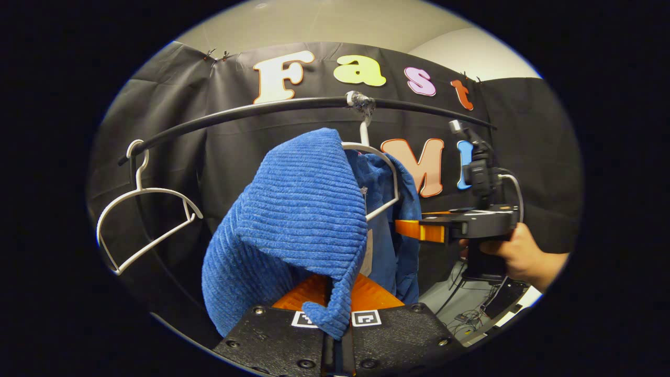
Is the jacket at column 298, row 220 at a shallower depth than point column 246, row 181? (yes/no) yes
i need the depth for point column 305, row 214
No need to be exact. approximately 9 centimeters
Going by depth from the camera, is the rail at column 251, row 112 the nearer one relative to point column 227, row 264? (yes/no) no
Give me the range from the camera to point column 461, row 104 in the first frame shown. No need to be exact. approximately 64 centimeters
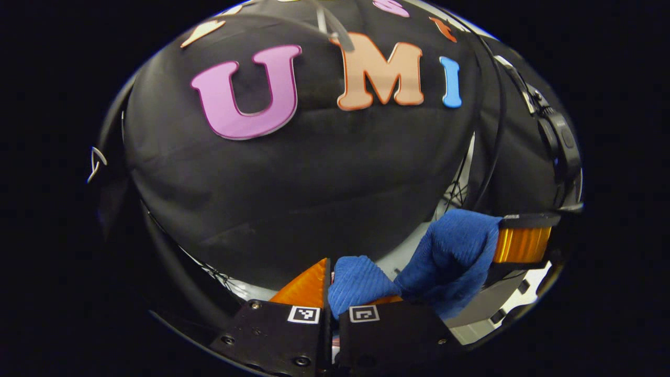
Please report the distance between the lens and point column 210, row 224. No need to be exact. approximately 42 centimeters
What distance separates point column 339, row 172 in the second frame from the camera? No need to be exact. approximately 49 centimeters
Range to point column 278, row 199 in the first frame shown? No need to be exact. approximately 9 centimeters
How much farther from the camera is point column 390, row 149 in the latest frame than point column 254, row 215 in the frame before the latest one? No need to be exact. 42 centimeters
